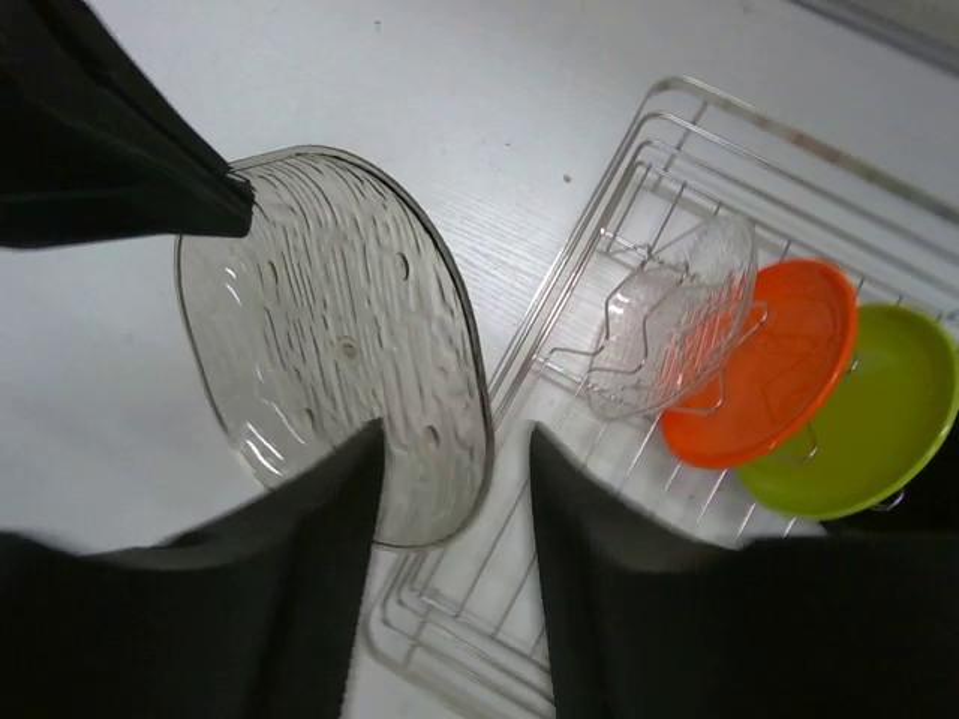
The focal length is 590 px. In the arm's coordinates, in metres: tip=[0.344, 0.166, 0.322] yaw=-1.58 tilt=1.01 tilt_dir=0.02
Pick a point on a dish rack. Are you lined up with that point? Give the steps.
Dish rack: at (454, 622)
Where the gripper would land, going straight down: (466, 434)
Error right in the picture ~ -0.025 m
Error up in the picture ~ -0.141 m
Picture right, in the arm's axes = (cos(yaw), sin(yaw)) = (cos(-1.58), sin(-1.58)) = (-0.009, -1.000)
Picture up, in the arm's axes = (-sin(yaw), cos(yaw)) = (1.000, -0.009)
Move = error right * picture right + error up * picture up = -0.025 * (-0.009, -1.000) + (-0.141) * (1.000, -0.009) = (-0.141, 0.026) m
New position = tip + move = (0.344, 0.166) + (-0.141, 0.026) = (0.203, 0.192) m
Distance to move = sqrt((-0.141)**2 + 0.026**2) = 0.143 m
Lined up (within 0.02 m)? 0.143 >= 0.02, so no
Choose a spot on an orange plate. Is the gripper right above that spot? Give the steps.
Orange plate: at (784, 370)
Where the gripper would land, going straight down: (466, 434)
Error right in the picture ~ 0.178 m
Error up in the picture ~ 0.040 m
Picture right, in the arm's axes = (cos(yaw), sin(yaw)) = (cos(-1.58), sin(-1.58)) = (-0.009, -1.000)
Picture up, in the arm's axes = (-sin(yaw), cos(yaw)) = (1.000, -0.009)
Move = error right * picture right + error up * picture up = 0.178 * (-0.009, -1.000) + 0.040 * (1.000, -0.009) = (0.038, -0.178) m
New position = tip + move = (0.344, 0.166) + (0.038, -0.178) = (0.382, -0.012) m
Distance to move = sqrt(0.038**2 + (-0.178)**2) = 0.182 m
Lined up (within 0.02 m)? 0.182 >= 0.02, so no
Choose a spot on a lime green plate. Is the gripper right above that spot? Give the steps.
Lime green plate: at (887, 415)
Where the gripper would land, going straight down: (466, 434)
Error right in the picture ~ 0.234 m
Error up in the picture ~ 0.013 m
Picture right, in the arm's axes = (cos(yaw), sin(yaw)) = (cos(-1.58), sin(-1.58)) = (-0.009, -1.000)
Picture up, in the arm's axes = (-sin(yaw), cos(yaw)) = (1.000, -0.009)
Move = error right * picture right + error up * picture up = 0.234 * (-0.009, -1.000) + 0.013 * (1.000, -0.009) = (0.011, -0.234) m
New position = tip + move = (0.344, 0.166) + (0.011, -0.234) = (0.355, -0.068) m
Distance to move = sqrt(0.011**2 + (-0.234)**2) = 0.234 m
Lined up (within 0.02 m)? 0.234 >= 0.02, so no
